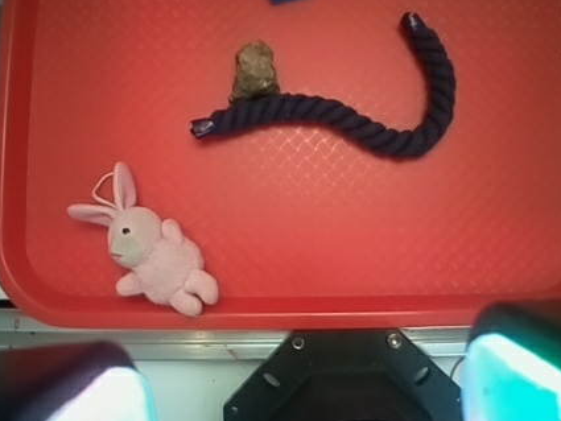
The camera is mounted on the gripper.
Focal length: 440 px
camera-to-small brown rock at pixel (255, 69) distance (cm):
27.1
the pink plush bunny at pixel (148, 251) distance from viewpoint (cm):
26.4
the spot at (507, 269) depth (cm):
27.2
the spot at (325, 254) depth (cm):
27.9
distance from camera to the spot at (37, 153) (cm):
29.3
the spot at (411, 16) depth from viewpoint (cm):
28.0
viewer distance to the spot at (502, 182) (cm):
27.7
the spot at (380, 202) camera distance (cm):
28.0
